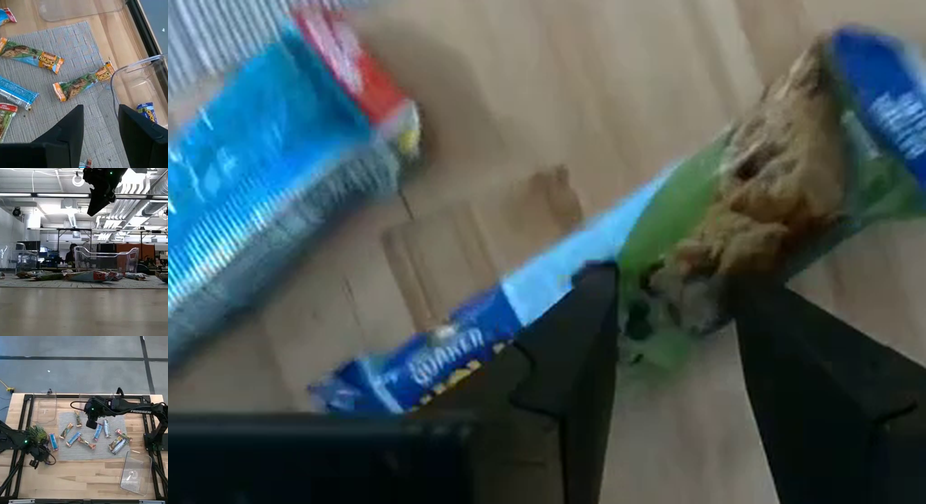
Q1. you're the gripper. is the light blue bar at 214,225 less than 5 cm from your fingertips? (yes/no)
A1. no

Q2. Along the gripper's own up/down axis, how far is the green bar at 811,178 from the gripper's pointing line?
A2. 2.4 cm up

Q3. Relative to my gripper, is the green bar at 811,178 on the left or the right?
A3. right

Q4. Is the dark blue bar at 421,367 less than 10 cm from the gripper's fingertips? (yes/no)
A4. yes

Q5. i need the depth for the green bar at 811,178
A5. 10.3 cm

